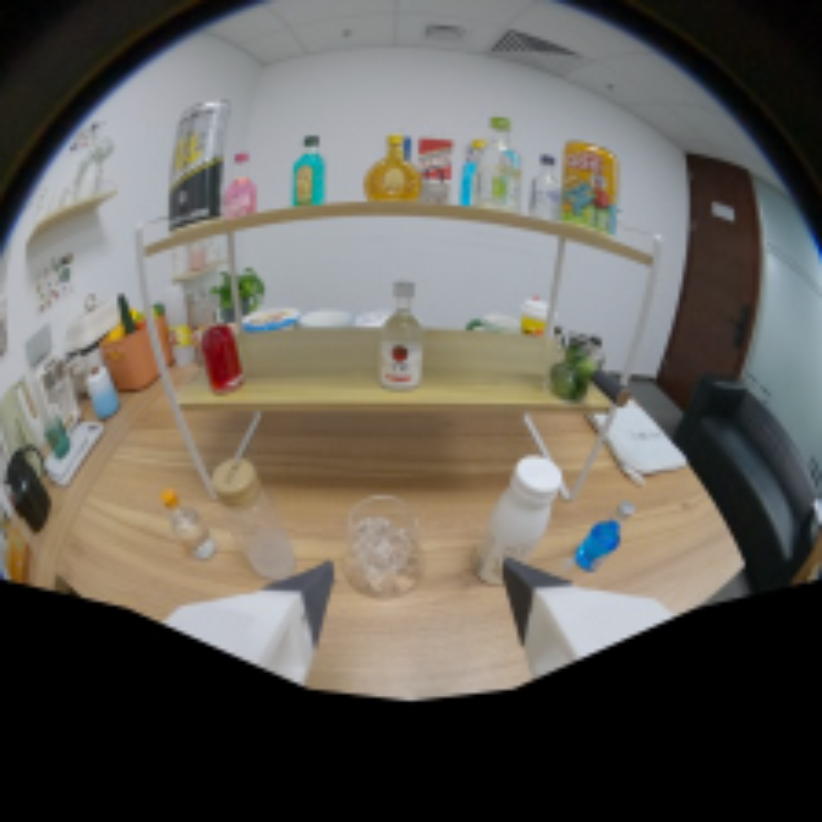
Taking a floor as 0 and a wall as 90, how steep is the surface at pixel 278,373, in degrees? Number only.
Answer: 2
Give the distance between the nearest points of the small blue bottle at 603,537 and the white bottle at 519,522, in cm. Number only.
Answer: 9
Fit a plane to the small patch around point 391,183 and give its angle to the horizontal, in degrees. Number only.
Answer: 79
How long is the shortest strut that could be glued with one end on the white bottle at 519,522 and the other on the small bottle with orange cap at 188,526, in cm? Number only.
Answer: 29
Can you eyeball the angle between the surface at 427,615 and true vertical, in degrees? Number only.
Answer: 90
